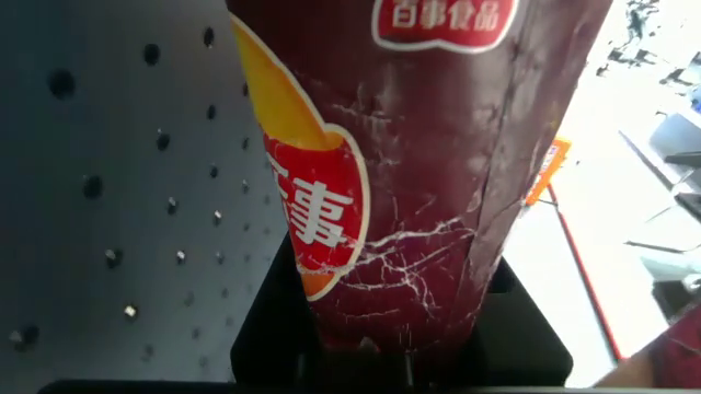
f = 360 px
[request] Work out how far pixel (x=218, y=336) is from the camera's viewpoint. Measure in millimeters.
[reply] That's 198 millimeters.
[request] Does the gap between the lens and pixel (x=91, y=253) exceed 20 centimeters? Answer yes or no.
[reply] no
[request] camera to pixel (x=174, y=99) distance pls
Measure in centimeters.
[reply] Roughly 11.7 centimeters from the viewpoint.
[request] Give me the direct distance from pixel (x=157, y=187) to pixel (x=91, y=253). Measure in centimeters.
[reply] Just about 2.8 centimeters.
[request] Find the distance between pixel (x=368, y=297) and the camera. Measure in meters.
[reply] About 0.064 meters.
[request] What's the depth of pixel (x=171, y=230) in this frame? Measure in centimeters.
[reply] Looks like 13.3 centimeters.
